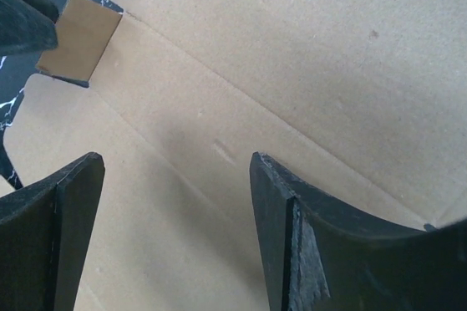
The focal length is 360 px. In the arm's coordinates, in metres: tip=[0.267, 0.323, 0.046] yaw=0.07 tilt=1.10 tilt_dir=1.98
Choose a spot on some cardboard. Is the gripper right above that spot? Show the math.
Cardboard: pixel (326, 43)
Spot straight below the gripper: (206, 161)
Error right in the image ≈ 0.057 m
Error up in the image ≈ 0.047 m
Image right, in the arm's axes = (cos(yaw), sin(yaw)) = (cos(0.07), sin(0.07)) = (0.998, 0.070)
Image up, in the arm's axes = (-sin(yaw), cos(yaw)) = (-0.070, 0.998)
Move = error right × image right + error up × image up = 0.057 × (0.998, 0.070) + 0.047 × (-0.070, 0.998) = (0.054, 0.051) m
Target = tip + move = (0.267, 0.323) + (0.054, 0.051) = (0.321, 0.374) m
Length of the move = √(0.054² + 0.051²) = 0.074 m
Lined up (within 0.02 m)? 0.074 ≥ 0.02, so no
